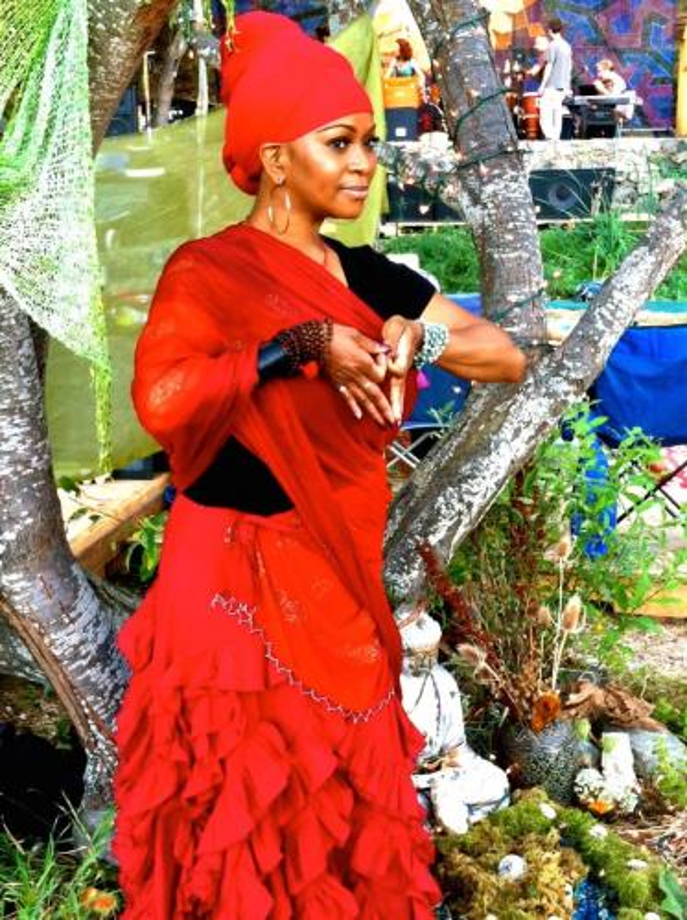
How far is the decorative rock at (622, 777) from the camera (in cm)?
359.4
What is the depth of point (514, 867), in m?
3.016
